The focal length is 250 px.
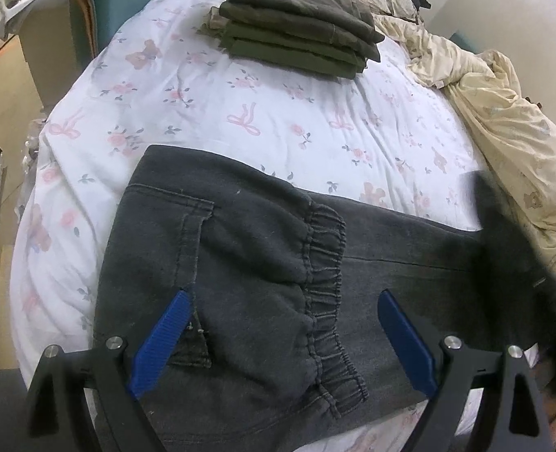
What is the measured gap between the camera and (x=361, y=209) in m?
0.304

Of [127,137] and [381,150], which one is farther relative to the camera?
[381,150]

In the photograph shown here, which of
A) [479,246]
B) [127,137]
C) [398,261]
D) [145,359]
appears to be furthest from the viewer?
[479,246]

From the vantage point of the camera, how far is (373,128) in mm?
409

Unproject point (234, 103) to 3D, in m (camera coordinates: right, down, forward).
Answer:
(-0.062, -0.175, 0.327)

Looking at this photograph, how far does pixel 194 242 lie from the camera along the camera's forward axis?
7.39 inches

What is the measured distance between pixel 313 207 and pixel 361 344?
0.520 ft

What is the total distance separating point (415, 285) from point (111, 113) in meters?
0.463

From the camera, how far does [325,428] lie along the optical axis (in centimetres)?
17.3

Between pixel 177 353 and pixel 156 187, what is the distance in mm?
137

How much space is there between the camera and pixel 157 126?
27.1 centimetres

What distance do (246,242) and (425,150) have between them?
438mm

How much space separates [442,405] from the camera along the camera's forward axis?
41 millimetres

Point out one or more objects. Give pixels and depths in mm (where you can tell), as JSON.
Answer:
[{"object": "crumpled cream blanket", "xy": [526, 131]}, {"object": "pants", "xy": [265, 286], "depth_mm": 197}, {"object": "bed", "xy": [281, 123], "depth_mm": 343}]

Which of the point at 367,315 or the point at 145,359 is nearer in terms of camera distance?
the point at 145,359

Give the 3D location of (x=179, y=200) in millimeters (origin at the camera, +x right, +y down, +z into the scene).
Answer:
(-81, -21, 196)

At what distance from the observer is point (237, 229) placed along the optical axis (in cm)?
19.8

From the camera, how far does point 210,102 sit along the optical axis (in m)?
0.313
